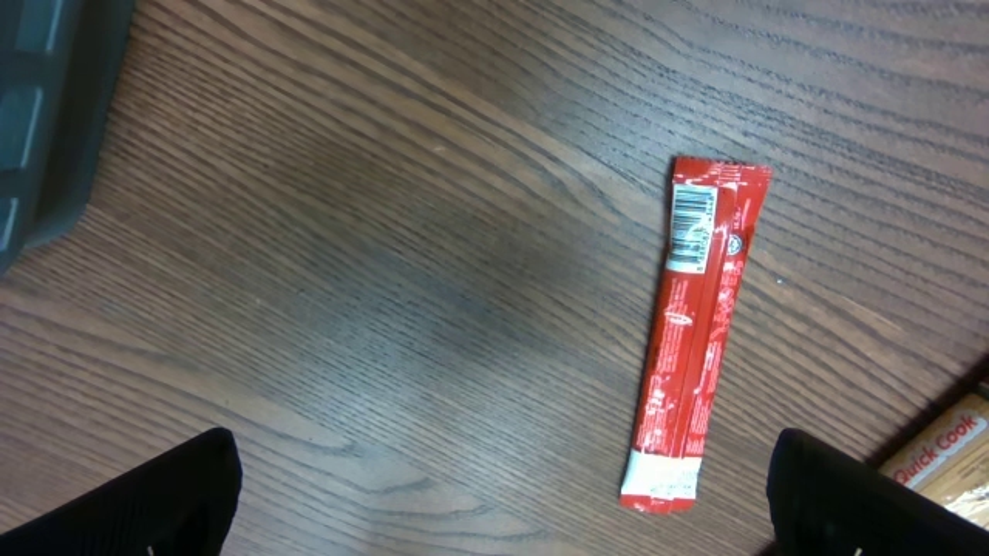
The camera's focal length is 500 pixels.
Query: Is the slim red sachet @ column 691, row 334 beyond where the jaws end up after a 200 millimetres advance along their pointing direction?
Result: No
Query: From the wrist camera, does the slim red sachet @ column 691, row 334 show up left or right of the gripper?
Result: Right
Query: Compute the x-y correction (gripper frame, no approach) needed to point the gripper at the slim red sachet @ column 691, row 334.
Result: 79 millimetres right, then 37 millimetres down
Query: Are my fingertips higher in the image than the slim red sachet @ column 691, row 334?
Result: No
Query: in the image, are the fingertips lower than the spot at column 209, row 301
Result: Yes
